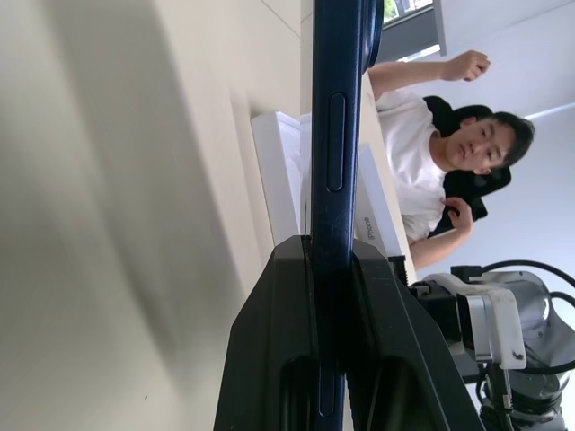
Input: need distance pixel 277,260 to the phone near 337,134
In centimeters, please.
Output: 3.0 cm.
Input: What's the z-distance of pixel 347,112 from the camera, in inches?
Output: 2.8 in.
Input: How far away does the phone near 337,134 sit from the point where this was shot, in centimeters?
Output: 7.0 cm.
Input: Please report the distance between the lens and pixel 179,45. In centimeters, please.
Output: 19.1 cm.
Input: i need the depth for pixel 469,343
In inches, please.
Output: 9.4 in.
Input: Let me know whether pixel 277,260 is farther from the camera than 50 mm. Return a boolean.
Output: True
